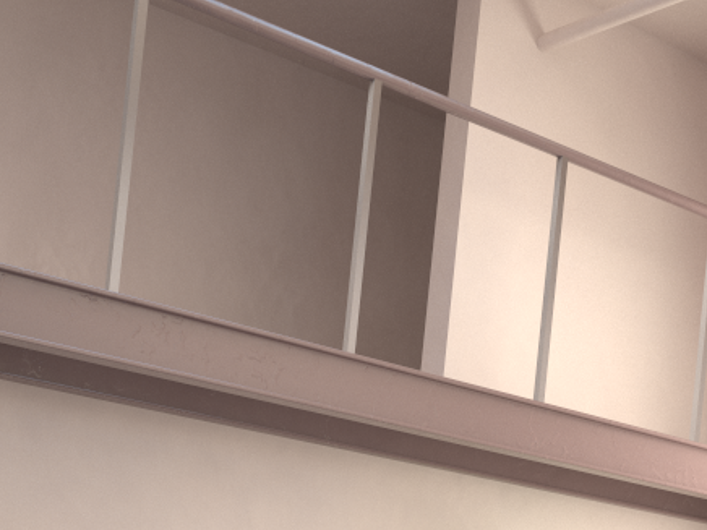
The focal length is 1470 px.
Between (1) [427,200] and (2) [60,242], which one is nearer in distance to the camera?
(2) [60,242]

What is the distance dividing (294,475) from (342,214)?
9.13 feet

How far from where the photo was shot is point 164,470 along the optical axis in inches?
211

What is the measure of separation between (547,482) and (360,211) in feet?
6.04

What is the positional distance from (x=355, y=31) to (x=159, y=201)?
127 centimetres

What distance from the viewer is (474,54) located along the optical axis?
6.65 metres

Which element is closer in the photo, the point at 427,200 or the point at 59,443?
the point at 59,443

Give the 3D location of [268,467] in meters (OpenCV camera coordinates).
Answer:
(-0.33, 0.76, 5.62)

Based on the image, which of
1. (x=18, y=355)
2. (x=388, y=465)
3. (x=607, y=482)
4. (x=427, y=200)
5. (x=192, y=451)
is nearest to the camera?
(x=18, y=355)

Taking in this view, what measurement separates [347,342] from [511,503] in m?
1.60

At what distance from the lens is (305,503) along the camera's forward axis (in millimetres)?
5683

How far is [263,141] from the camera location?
8.03 m

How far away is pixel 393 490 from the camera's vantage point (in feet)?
19.5

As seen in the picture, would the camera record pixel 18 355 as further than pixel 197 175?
No

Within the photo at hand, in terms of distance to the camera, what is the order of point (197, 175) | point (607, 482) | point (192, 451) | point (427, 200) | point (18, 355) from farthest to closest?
point (427, 200), point (197, 175), point (607, 482), point (192, 451), point (18, 355)

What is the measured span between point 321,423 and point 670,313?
219 centimetres

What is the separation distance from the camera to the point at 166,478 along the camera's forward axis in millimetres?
5365

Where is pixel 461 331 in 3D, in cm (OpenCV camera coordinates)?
(46, 28, 638)

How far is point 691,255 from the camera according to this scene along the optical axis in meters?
7.29

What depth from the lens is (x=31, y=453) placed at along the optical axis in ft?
16.7

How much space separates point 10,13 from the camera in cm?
734

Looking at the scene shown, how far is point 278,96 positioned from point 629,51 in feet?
6.27

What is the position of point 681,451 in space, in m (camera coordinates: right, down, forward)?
(1.33, 0.73, 5.92)
